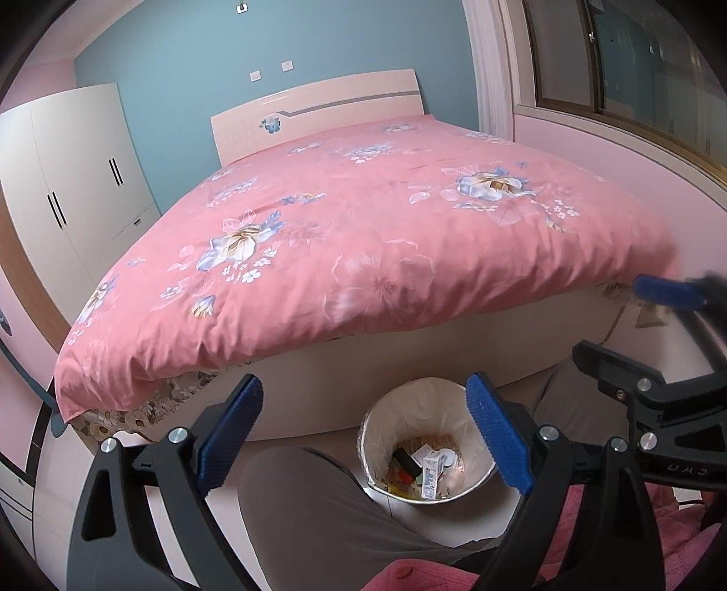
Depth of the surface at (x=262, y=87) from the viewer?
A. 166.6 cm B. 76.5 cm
A. 166.6 cm

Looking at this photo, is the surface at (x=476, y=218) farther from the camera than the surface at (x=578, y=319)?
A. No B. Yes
A. No

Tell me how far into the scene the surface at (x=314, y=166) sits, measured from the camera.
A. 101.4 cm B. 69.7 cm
A. 101.4 cm

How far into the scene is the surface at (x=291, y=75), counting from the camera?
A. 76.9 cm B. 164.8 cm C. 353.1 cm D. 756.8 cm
B. 164.8 cm

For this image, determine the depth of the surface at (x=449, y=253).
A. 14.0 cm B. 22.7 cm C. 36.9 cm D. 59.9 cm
C. 36.9 cm

